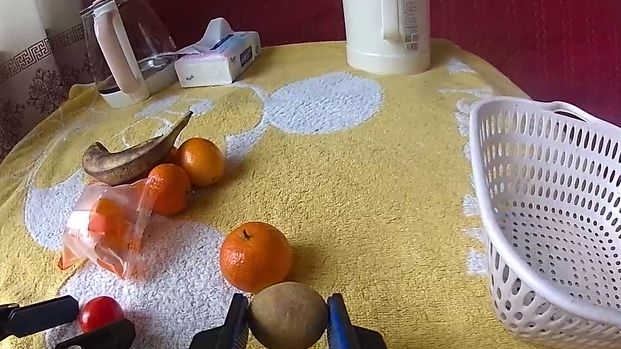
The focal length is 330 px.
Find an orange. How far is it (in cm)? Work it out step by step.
Position in the image: (256, 253)
Edges: (222, 272), (287, 240)
Span in pixels = √((287 − 222)² + (272 − 240)²) = 72 px
Real span ≈ 4.0 cm
Depth = focal length × real span / span in pixels = 330 × 4.0 / 72 = 18.3 cm
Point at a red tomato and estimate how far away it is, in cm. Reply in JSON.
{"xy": [99, 311], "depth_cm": 16.3}
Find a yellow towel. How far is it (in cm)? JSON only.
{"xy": [355, 161], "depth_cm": 26.1}
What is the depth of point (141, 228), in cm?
20.8
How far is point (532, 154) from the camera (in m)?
0.18
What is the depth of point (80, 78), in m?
0.79
